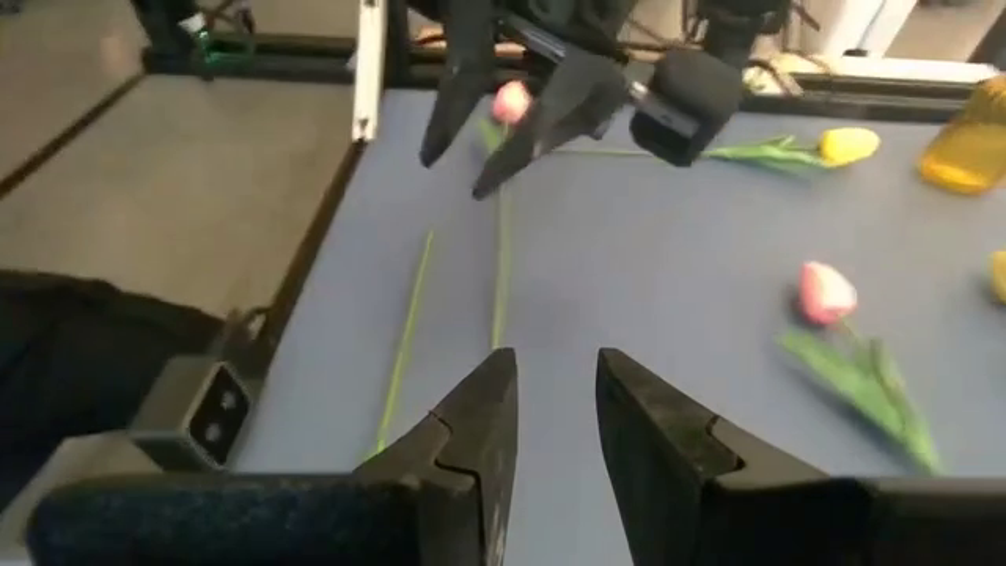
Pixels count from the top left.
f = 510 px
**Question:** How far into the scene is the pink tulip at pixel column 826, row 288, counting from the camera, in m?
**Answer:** Depth: 0.342 m.

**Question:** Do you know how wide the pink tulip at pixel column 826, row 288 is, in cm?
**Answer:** I'd put it at 3.6 cm.

